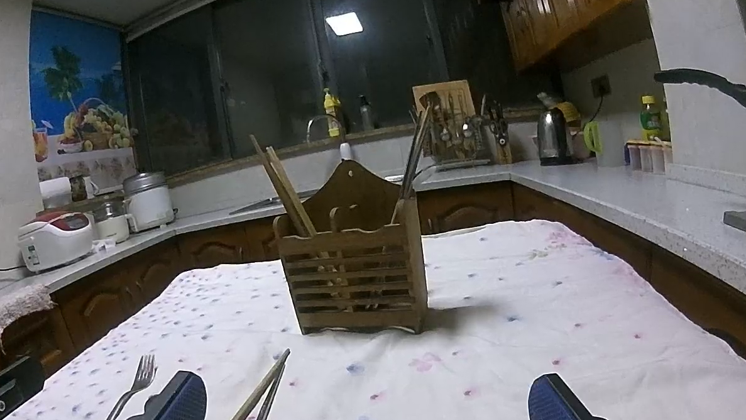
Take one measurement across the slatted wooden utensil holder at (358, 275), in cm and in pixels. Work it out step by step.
Real span ≈ 19.0 cm
Opposite edges: (340, 163), (357, 329)
Span in pixels = √((357 − 340)² + (329 − 163)²) = 167 px
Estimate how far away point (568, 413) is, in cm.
8.3
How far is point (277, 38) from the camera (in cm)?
195.2
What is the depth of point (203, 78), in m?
2.053
